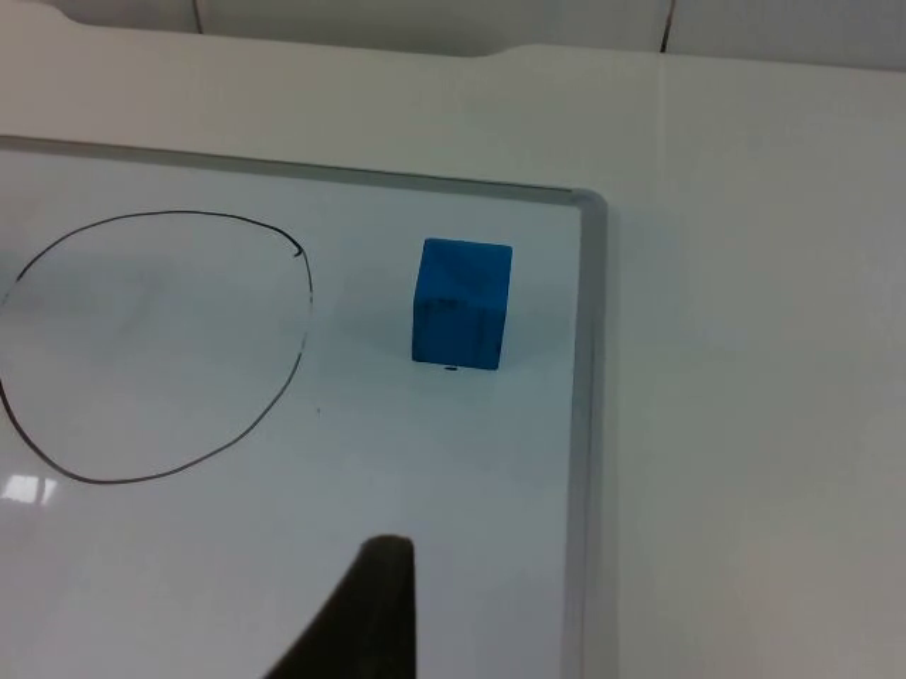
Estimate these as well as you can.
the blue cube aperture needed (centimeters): 4.8
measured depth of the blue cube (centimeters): 44.4
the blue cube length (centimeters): 7.1
